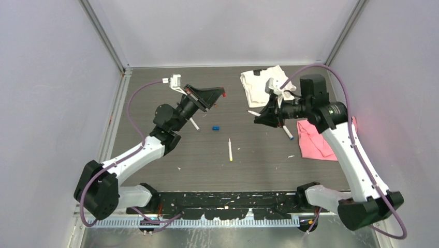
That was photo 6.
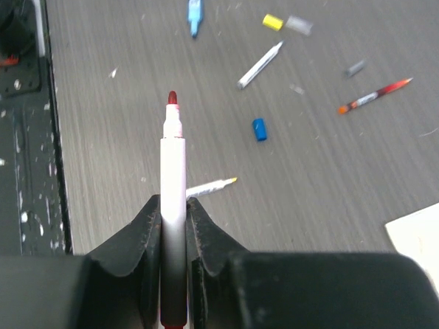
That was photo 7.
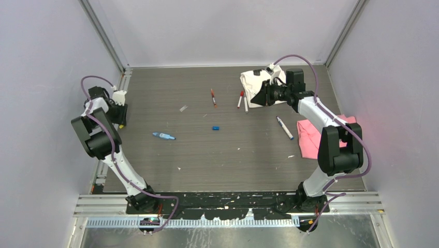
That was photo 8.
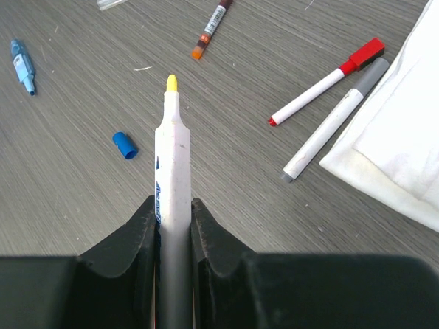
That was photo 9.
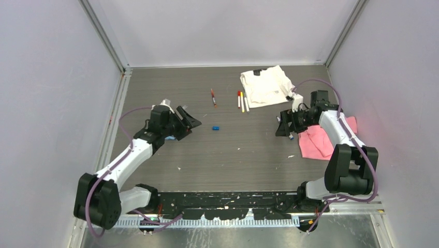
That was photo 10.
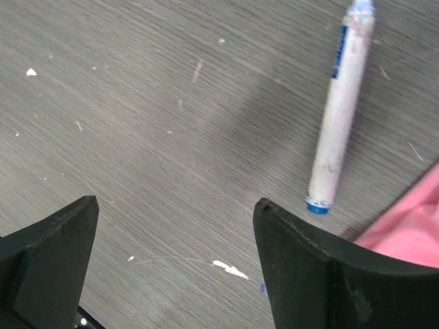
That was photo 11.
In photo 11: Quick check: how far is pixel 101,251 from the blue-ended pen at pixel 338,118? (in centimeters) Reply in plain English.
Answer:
It's about 22.7 cm.
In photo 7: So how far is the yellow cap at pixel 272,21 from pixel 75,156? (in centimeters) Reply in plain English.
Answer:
~38.5 cm
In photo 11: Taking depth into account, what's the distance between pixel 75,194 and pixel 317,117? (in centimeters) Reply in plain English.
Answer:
About 21.1 cm.
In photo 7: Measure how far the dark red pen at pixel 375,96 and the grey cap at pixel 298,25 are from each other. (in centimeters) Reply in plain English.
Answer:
Roughly 16.8 cm in a straight line.
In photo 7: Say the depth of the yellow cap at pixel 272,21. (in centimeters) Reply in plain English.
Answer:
Somewhere near 53.9 cm.
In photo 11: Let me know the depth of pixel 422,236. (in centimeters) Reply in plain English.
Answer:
Approximately 18.9 cm.
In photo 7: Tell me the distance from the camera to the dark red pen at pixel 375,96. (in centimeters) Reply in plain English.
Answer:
That's 50.3 cm.
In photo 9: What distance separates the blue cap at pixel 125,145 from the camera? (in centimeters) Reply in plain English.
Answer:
Depth: 33.9 cm.
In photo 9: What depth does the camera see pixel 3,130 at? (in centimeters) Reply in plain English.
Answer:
44.9 cm.
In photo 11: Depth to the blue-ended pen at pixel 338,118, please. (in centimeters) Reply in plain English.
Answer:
Estimated at 18.8 cm.
